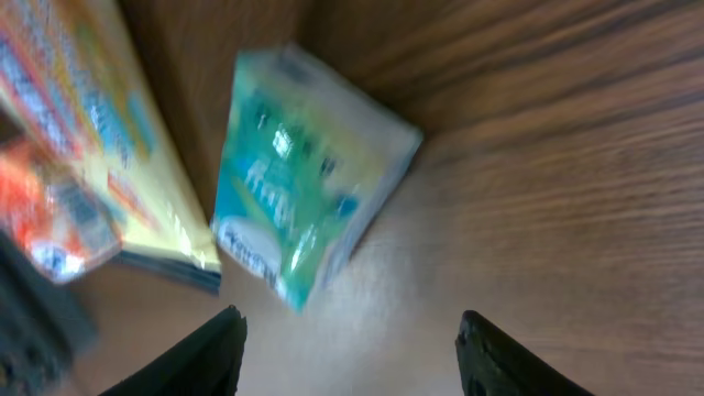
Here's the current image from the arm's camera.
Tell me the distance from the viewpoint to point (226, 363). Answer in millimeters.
83

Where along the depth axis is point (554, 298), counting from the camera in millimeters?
106

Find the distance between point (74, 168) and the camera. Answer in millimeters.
184

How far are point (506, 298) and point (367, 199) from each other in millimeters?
59

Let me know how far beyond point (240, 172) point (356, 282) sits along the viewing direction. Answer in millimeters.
36

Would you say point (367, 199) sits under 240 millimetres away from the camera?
Yes.

